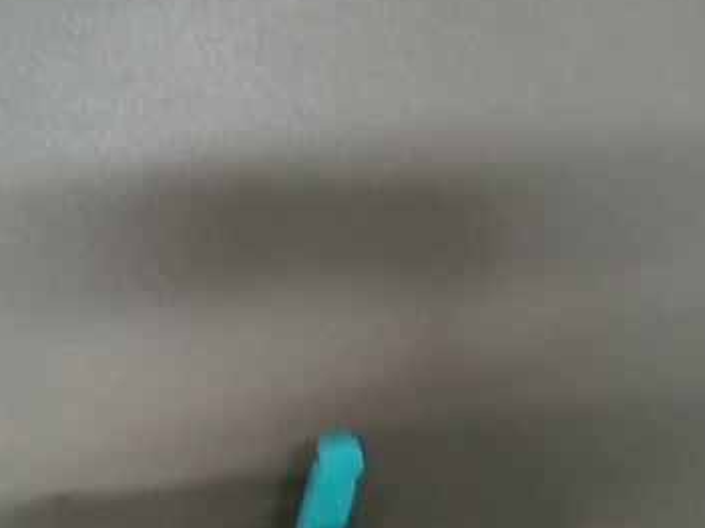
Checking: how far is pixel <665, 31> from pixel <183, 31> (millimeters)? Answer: 101 mm.
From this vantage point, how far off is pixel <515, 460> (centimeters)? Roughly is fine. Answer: 18 cm.
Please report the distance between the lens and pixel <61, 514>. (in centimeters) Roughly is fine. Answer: 17 cm.
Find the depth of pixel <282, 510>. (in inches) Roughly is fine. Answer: 7 in.
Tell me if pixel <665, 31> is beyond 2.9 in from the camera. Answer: Yes.
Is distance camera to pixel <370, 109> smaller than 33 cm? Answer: Yes.
